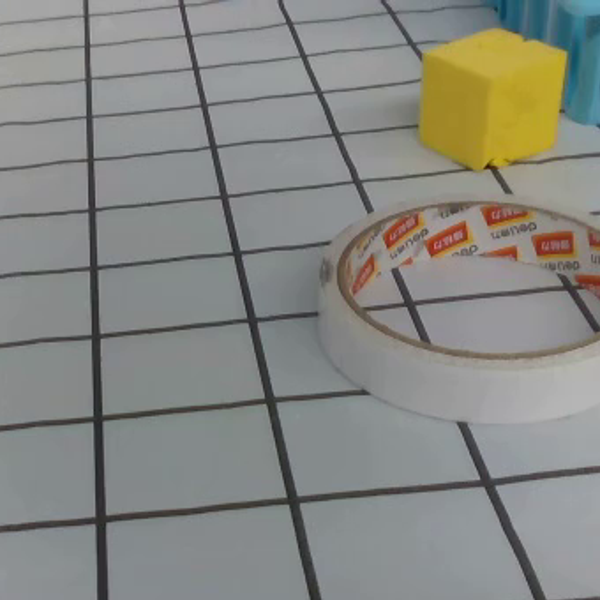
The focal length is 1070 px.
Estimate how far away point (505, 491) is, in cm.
29.2
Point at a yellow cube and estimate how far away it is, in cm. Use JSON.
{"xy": [493, 97], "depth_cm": 41.7}
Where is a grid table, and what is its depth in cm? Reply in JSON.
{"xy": [41, 528], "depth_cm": 29.3}
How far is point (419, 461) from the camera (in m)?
0.30
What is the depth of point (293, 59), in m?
0.55
